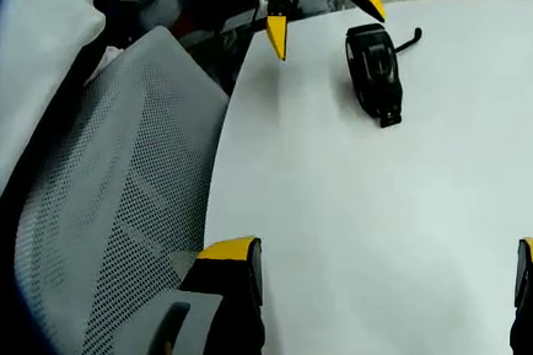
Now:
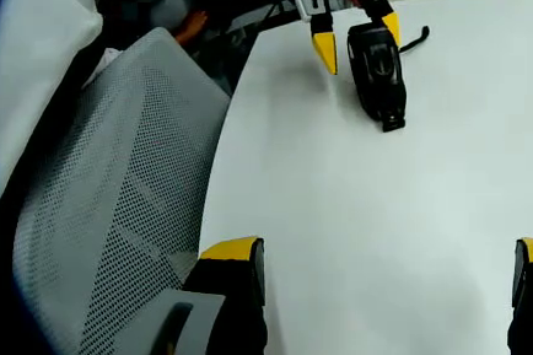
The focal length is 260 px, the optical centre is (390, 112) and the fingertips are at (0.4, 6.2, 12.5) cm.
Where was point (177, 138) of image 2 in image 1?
[177, 136]
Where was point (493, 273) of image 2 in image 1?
[488, 271]
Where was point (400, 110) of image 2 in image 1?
[396, 107]
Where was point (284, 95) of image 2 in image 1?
[283, 94]
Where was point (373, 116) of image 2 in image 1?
[372, 113]
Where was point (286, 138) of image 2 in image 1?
[285, 136]
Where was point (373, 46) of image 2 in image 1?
[372, 46]
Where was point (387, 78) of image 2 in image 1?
[385, 77]
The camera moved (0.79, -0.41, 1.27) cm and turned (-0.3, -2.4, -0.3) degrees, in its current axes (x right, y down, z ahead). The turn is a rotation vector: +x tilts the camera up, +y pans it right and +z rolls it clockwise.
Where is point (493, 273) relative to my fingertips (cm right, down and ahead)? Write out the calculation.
In image 1: (488, 271)
Lens distortion: too large to triangulate
Depth by eye: about 14.5 cm
Right of the camera: about 7.1 cm
Down from the camera: about 11.1 cm
From the fingertips = (right, down, depth) - fingertips = (7.1, 11.1, 14.5) - (0.4, 6.2, 12.5) = (6.7, 4.9, 2.0) cm
Would the fingertips close on that exact spot? no
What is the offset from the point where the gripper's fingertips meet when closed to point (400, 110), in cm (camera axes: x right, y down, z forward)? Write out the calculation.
In image 1: (396, 107)
Lens distortion: small
Without the rotation = (396, 107) rotated by (0.3, 2.4, 0.3) degrees = (407, 106)
Disparity in x = 407 - 400 = 7 px, too small to triangulate
Depth by eye: about 25.3 cm
Right of the camera = (x - centre x) * depth / focal length = (400 - 390) * 25.3 / 260 = 1.0 cm
Down from the camera = (y - centre y) * depth / focal length = (110 - 112) * 25.3 / 260 = -0.2 cm
From the fingertips = (right, down, depth) - fingertips = (1.0, -0.2, 25.3) - (0.4, 6.2, 12.5) = (0.6, -6.4, 12.8) cm
Would the fingertips close on that exact spot? no
